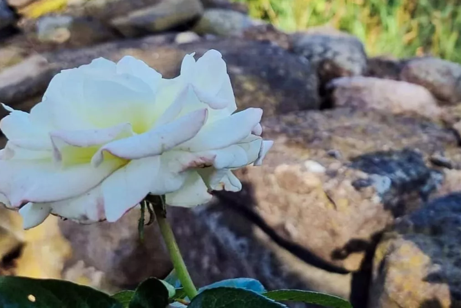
Measured point to point, point 30,155 and the rose petal @ 154,139 are 0.047 meters apart.
From where the picture was taken, point 172,167 is about 0.268 meters away.
The real-world distance between point 66,83 and point 169,173 is approximately 0.048 meters.
The picture puts point 66,83 at a depth of 0.278 meters.
As far as I can tell, the rose petal @ 154,139 is 0.260 meters from the camera.
The distance from the camera to point 30,155 is 0.275 meters.
Measured from the camera, point 169,173 is 0.266 meters away.
